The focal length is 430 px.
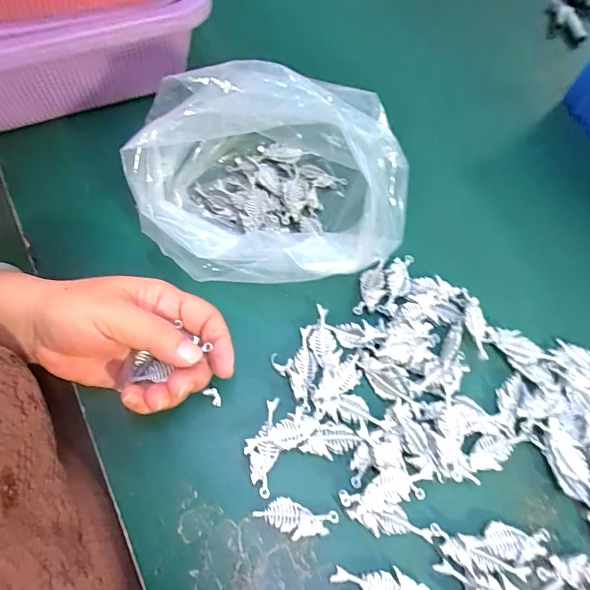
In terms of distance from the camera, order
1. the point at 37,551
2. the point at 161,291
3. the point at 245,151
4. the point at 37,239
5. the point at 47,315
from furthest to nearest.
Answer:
1. the point at 245,151
2. the point at 37,239
3. the point at 161,291
4. the point at 47,315
5. the point at 37,551

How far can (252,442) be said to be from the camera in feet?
0.87

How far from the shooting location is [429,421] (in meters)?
0.29

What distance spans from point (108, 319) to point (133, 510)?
0.12 metres

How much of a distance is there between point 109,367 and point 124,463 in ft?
0.20

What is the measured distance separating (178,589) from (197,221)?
0.743 feet

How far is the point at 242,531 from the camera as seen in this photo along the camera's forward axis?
0.25 meters

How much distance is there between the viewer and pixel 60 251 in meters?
0.33

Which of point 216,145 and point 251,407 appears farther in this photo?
point 216,145

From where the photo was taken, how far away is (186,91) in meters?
0.25

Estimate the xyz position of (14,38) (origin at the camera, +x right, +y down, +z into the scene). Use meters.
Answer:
(-0.187, -0.170, 0.273)

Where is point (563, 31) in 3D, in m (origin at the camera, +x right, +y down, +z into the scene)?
(0.299, -0.297, 0.505)

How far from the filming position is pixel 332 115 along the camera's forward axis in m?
0.23

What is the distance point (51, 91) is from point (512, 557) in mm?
448

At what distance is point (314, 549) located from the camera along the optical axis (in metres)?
0.25

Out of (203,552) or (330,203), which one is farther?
(330,203)

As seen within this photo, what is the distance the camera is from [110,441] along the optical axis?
0.862 feet

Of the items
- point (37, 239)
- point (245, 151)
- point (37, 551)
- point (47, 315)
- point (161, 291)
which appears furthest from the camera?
point (245, 151)

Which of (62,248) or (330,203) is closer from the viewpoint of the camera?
(62,248)

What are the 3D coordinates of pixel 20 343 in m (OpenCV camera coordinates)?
(-0.163, 0.028, 0.245)

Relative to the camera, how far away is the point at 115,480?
25.5cm

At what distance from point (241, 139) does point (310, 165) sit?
2.47 inches

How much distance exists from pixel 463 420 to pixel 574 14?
509 mm
